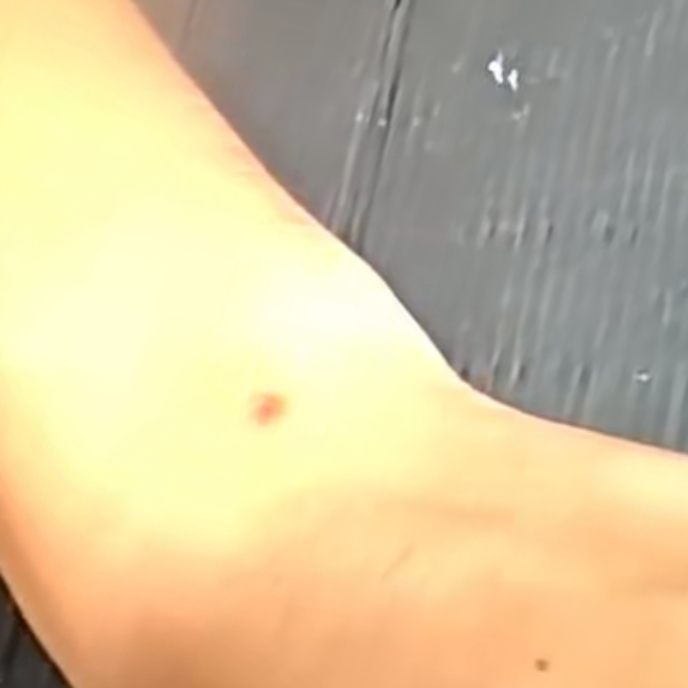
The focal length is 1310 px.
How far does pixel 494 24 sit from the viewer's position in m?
0.23

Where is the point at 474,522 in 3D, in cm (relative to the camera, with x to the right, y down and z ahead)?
(1.3, 1.8, 13.7)

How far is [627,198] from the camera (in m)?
0.23

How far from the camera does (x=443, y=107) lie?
22.9 centimetres

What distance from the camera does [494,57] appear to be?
23.1 cm

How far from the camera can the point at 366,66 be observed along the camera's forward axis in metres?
0.23

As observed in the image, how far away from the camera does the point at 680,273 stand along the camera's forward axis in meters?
0.23

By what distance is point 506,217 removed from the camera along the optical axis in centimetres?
22.6

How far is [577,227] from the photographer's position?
0.23 metres

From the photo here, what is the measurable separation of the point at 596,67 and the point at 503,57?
0.054ft

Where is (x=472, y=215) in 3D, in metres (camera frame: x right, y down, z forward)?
(0.022, -0.022, 0.226)

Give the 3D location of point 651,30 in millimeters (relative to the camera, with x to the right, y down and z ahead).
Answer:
(55, -56, 228)

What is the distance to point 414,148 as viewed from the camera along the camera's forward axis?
228mm
